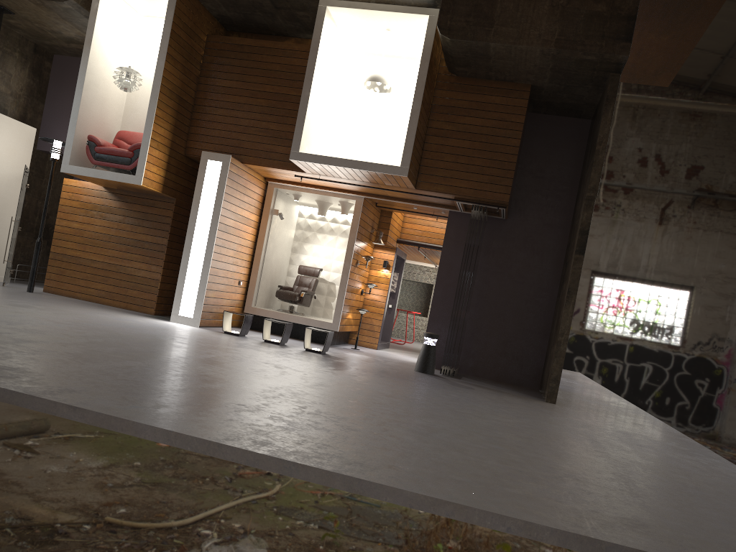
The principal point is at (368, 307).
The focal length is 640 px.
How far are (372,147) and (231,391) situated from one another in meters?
7.48

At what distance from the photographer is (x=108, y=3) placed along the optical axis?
1128 centimetres

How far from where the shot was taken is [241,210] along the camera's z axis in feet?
39.4

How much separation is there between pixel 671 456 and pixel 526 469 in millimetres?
2924

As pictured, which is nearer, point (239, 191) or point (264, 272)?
point (239, 191)

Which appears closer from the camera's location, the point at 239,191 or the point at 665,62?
the point at 239,191

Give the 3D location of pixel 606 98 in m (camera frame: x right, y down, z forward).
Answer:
(3.60, -3.16, 9.60)

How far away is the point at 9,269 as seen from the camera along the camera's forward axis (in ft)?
41.0

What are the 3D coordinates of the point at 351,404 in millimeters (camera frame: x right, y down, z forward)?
(-163, 931, 6143)

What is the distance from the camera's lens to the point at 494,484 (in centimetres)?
410

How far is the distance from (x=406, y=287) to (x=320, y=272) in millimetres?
9225

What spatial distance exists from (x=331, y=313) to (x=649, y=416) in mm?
6788

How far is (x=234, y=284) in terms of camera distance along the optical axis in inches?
485

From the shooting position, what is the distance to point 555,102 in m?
11.2

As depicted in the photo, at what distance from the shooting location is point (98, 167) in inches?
466

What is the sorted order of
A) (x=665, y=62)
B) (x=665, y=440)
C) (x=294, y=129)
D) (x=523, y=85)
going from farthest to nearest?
(x=665, y=62) → (x=294, y=129) → (x=523, y=85) → (x=665, y=440)

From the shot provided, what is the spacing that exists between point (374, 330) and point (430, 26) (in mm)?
6423

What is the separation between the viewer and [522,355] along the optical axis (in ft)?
38.9

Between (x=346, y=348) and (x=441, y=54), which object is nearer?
(x=441, y=54)

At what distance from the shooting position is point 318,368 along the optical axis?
28.1 feet

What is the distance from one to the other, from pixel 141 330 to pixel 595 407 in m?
7.21

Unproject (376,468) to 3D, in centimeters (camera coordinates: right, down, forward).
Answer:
(6, 99, 394)

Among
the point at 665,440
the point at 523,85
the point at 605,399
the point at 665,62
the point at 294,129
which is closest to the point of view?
the point at 665,440
